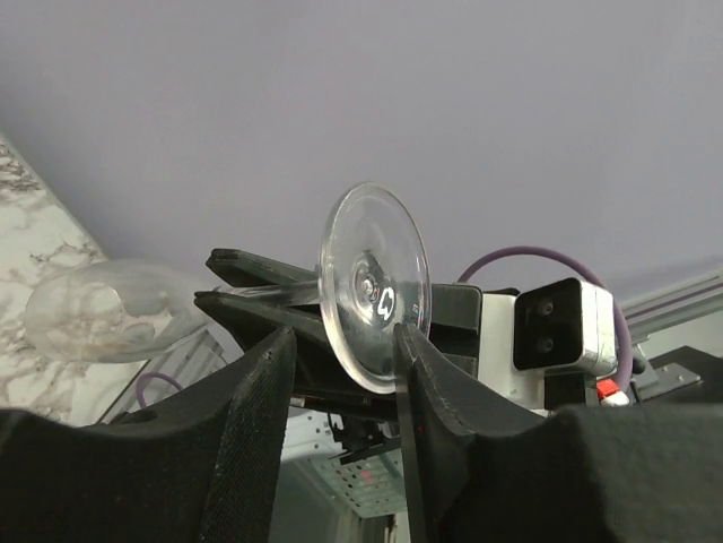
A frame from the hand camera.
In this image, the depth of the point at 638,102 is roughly 49.9 cm.
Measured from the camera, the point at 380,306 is 15.7 cm away.
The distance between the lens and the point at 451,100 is 52.6 cm.
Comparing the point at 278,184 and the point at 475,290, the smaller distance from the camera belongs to the point at 475,290.
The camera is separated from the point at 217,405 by 7.9 cm.
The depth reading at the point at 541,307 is 21.5 cm.
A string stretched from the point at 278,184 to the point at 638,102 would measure 45.1 cm.
